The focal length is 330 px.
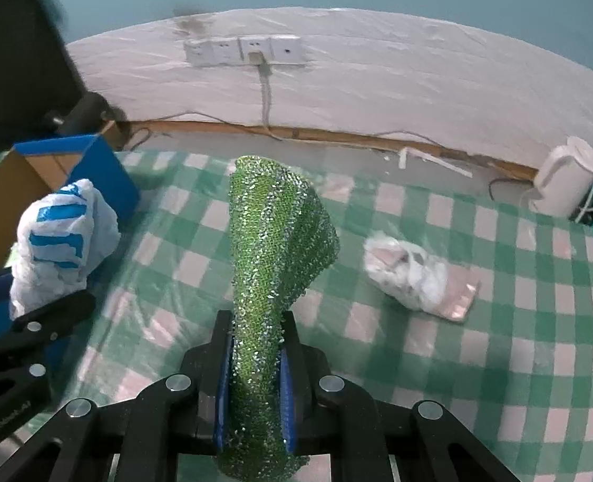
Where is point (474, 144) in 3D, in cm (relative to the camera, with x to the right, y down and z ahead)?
(52.7, -27.4, 81.9)

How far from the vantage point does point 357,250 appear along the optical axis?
0.333 m

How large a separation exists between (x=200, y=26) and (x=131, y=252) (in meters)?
0.702

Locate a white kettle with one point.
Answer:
[566, 183]

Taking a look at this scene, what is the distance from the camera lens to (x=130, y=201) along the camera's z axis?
0.371m

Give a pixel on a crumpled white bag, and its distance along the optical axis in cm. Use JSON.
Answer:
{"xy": [416, 276], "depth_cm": 27.3}

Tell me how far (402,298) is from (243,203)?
0.220m

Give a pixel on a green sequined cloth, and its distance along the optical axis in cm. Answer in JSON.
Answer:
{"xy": [273, 268], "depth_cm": 9.9}

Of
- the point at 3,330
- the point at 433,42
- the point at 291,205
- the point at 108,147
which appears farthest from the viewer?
the point at 433,42

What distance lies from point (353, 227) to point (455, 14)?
23.91 inches

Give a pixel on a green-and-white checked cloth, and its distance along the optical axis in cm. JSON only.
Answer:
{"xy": [505, 320], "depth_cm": 28.1}

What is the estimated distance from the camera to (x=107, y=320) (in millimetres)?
278

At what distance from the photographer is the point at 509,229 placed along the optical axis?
321 mm

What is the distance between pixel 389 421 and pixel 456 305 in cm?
23.7

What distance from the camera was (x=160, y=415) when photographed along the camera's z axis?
6.0cm

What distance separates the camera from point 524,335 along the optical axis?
269 millimetres

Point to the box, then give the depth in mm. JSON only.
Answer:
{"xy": [20, 194], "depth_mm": 371}

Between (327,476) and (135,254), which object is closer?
(327,476)

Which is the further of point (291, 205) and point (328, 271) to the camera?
point (328, 271)

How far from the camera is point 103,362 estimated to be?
25.8cm

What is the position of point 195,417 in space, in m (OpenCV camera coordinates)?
(-0.022, 0.041, 0.065)

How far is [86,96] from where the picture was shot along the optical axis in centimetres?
87.9
